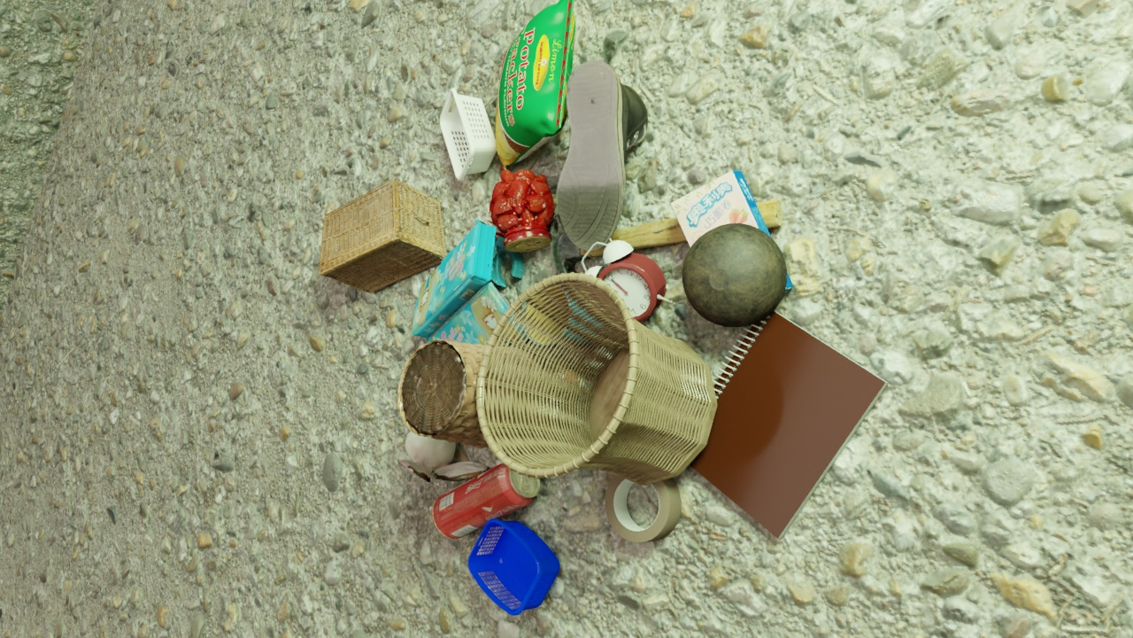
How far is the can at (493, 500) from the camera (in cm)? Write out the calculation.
Opposite edges: (437, 528), (539, 479)
True span ≈ 15.9 cm
Apparent span = √((539 − 437)² + (528 − 479)²) = 113 px
Focal length ≈ 810 px
Depth = focal length × true span / apparent span = 810 × 15.9 / 113 = 114.0 cm
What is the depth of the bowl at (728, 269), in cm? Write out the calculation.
Opposite edges: (682, 275), (787, 275)
True span ≈ 12.0 cm
Apparent span = 787 − 682 = 105 px
Depth = focal length × true span / apparent span = 810 × 12.0 / 105 = 92.6 cm
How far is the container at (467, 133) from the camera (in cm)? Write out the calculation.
Opposite edges: (453, 88), (478, 173)
True span ≈ 13.9 cm
Apparent span = √((478 − 453)² + (173 − 88)²) = 89 px
Depth = focal length × true span / apparent span = 810 × 13.9 / 89 = 126.5 cm
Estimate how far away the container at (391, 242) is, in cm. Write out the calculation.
Opposite edges: (320, 250), (446, 250)
True span ≈ 20.7 cm
Apparent span = 446 − 320 = 126 px
Depth = focal length × true span / apparent span = 810 × 20.7 / 126 = 133.1 cm
